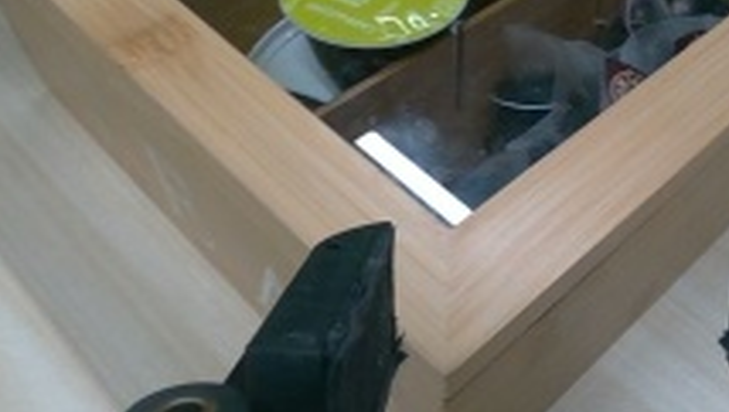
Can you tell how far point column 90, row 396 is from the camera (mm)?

235 mm

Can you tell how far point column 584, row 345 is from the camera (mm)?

198 mm

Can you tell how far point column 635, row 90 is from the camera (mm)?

175 mm

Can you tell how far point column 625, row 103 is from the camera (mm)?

172 mm

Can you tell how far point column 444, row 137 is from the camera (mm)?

236 mm

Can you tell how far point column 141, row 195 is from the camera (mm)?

282 mm

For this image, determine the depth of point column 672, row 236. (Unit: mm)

195 mm

